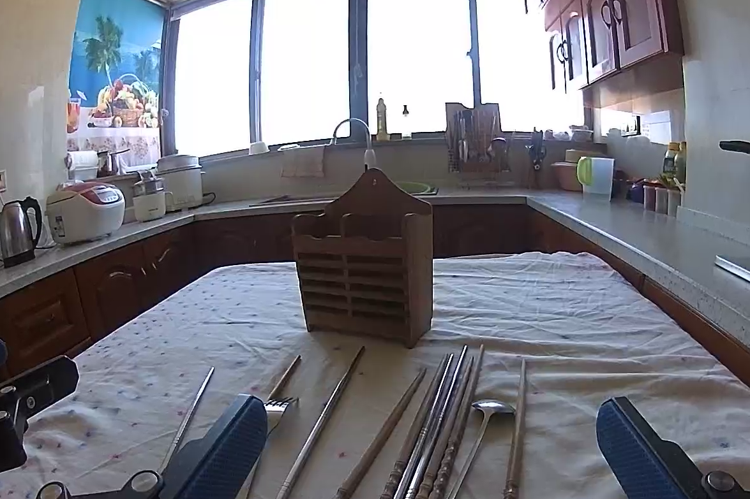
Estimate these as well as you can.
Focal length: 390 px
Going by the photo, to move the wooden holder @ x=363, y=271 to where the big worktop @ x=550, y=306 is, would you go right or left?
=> Right.
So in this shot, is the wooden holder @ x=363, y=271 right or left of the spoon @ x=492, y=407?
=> Left.
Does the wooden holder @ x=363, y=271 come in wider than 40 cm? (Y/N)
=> N.
